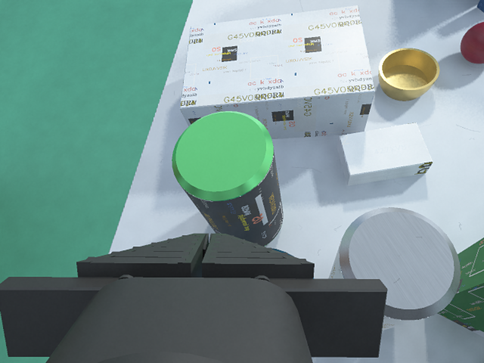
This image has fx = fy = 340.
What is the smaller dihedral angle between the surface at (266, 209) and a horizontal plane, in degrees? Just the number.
90
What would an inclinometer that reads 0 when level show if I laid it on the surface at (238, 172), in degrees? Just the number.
0
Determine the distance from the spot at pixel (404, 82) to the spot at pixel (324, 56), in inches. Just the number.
4.1
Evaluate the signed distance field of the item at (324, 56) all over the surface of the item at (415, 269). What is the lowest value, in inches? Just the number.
5.2
